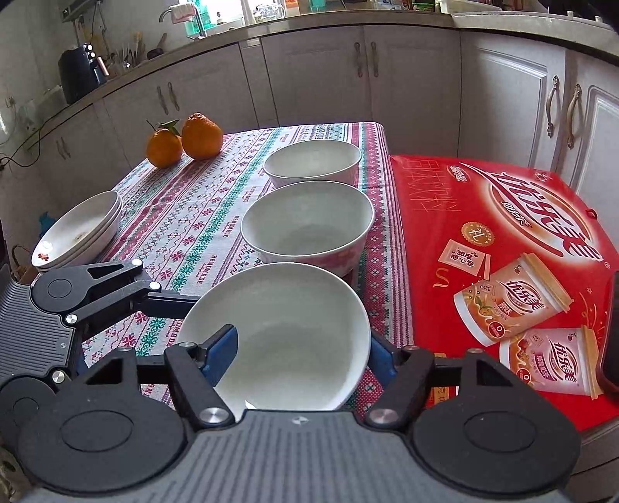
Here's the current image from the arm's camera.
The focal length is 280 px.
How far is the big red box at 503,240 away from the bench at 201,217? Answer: Around 0.371 metres.
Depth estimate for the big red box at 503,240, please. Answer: The big red box at 503,240 sits about 0.261 metres away.
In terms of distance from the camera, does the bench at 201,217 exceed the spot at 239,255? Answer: yes
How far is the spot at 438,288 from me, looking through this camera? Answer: Roughly 0.238 metres from the viewpoint.
